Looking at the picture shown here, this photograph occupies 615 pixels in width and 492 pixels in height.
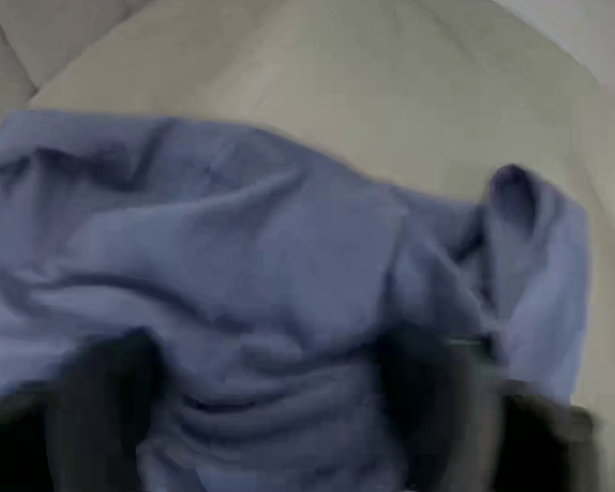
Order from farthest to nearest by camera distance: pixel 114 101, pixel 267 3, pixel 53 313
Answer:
pixel 267 3
pixel 114 101
pixel 53 313

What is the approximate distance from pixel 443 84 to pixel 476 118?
4.3cm

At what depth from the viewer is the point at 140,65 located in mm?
158

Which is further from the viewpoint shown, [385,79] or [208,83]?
[385,79]

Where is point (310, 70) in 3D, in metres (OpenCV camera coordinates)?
(0.005, -0.129, 0.169)

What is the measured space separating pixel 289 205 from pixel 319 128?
67 millimetres

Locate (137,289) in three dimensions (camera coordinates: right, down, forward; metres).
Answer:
(-0.067, 0.019, 0.092)

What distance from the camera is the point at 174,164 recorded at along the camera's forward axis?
112 millimetres

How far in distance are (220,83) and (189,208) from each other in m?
0.116

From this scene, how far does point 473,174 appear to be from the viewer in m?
0.154

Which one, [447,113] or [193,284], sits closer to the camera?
[193,284]

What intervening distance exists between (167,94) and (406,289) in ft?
0.619

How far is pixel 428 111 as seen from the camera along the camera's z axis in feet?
0.557

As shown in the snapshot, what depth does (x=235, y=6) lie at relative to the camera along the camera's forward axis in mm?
208

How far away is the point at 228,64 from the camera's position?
0.538 feet

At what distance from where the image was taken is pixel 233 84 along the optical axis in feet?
0.510

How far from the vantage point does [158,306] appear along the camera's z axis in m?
0.092

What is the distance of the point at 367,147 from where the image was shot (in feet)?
0.487

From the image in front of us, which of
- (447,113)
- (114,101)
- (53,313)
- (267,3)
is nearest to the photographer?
(53,313)

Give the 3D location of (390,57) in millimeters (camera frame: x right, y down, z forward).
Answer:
(80, -163, 192)

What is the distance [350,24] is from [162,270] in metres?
0.287

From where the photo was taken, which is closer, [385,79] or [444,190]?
[444,190]

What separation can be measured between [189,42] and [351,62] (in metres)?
0.146
